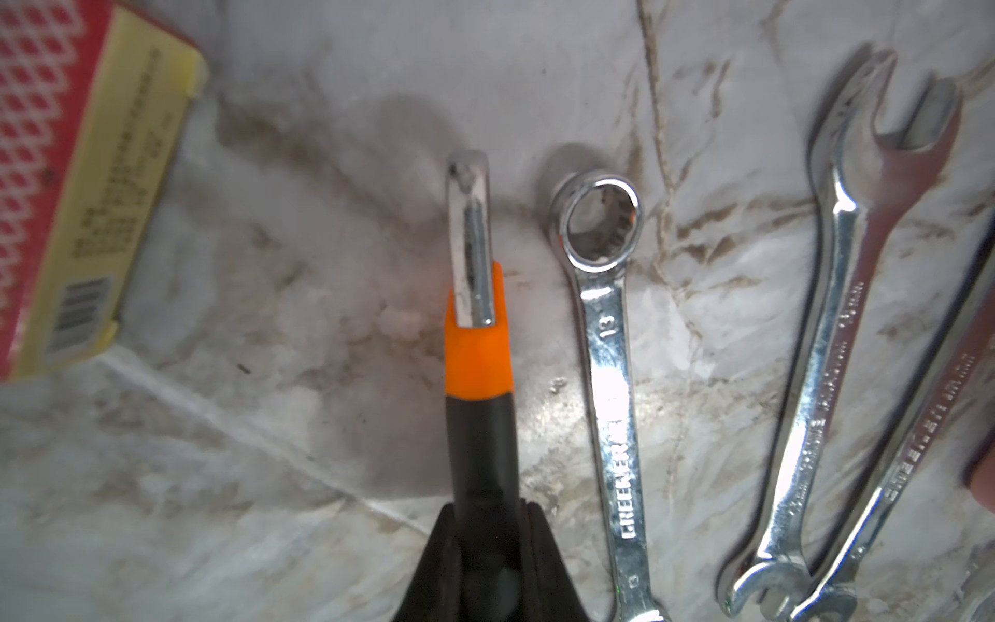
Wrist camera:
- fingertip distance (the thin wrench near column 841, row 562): 0.14 meters
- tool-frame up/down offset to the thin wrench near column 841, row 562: 0.05 meters down
